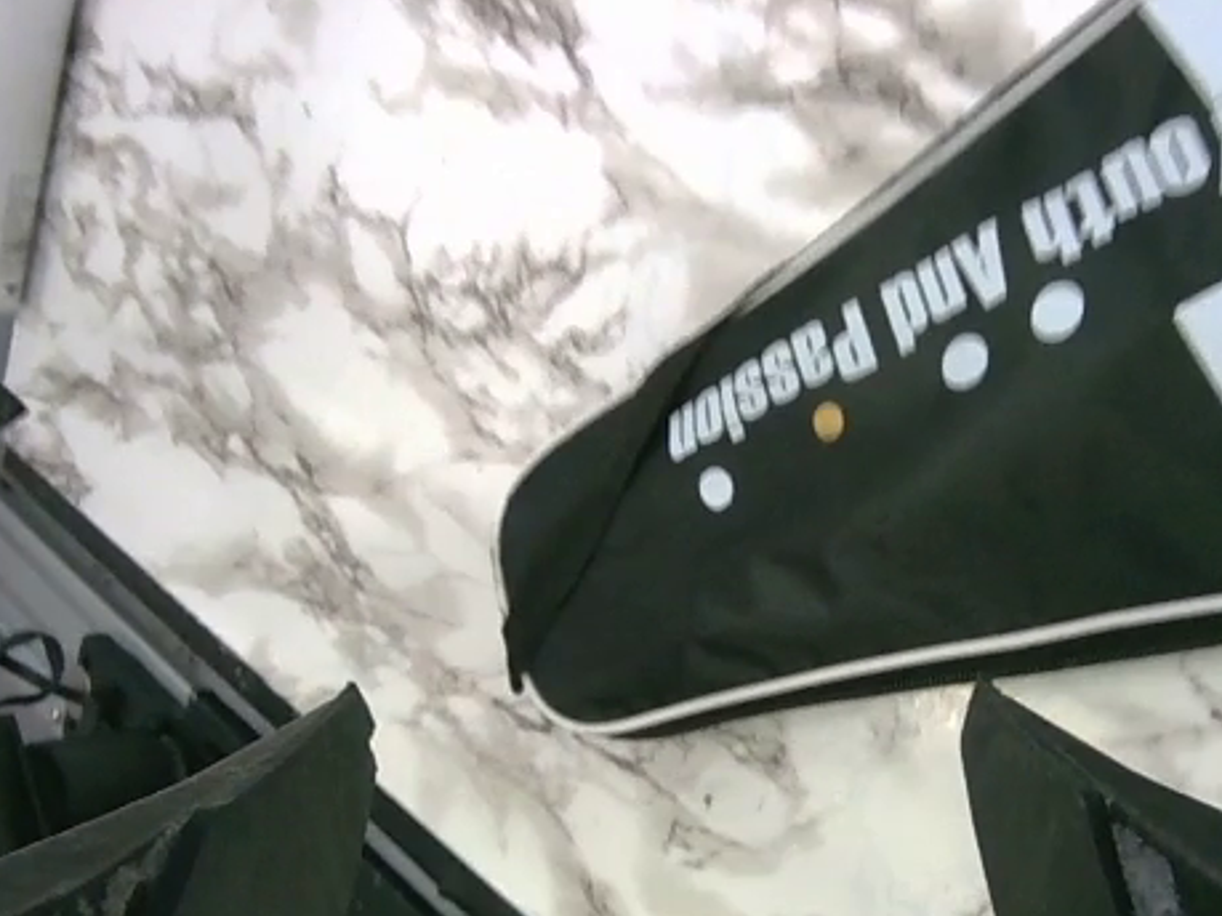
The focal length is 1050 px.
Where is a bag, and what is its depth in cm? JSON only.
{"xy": [1183, 366], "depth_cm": 22.4}
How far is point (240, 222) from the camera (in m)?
0.469
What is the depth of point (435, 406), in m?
0.405
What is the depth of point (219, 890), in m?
0.102
